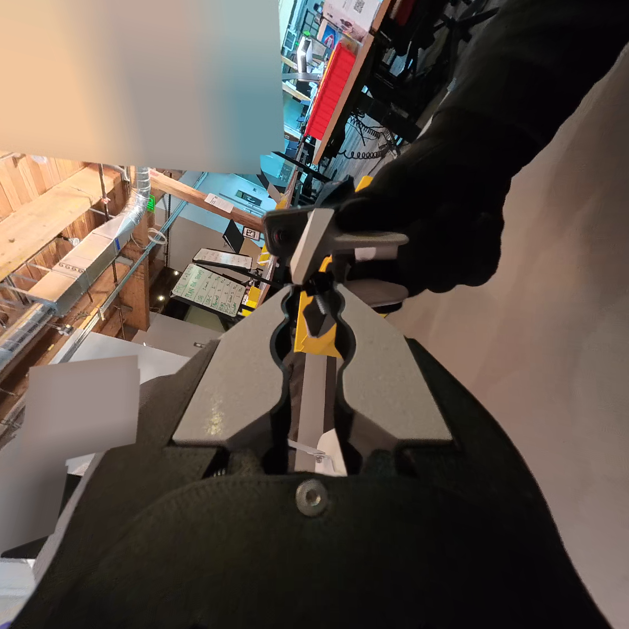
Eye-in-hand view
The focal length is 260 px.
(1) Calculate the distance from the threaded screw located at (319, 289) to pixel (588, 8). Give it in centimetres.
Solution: 24.8
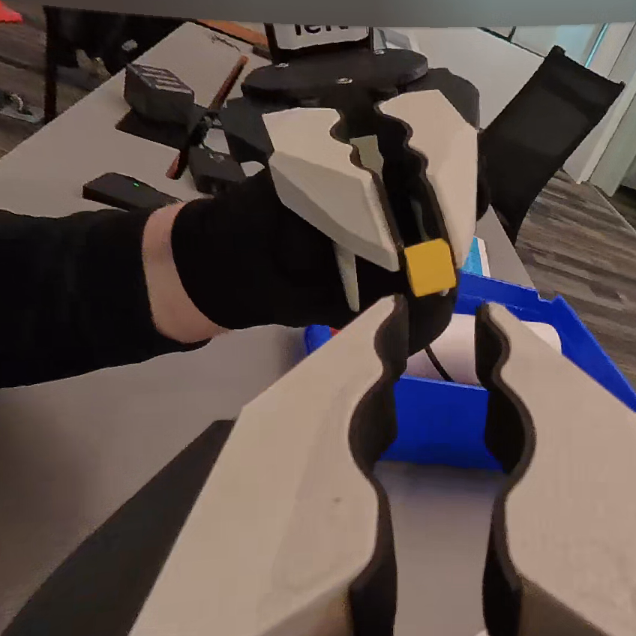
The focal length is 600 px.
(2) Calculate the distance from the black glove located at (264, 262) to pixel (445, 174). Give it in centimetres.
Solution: 13.8
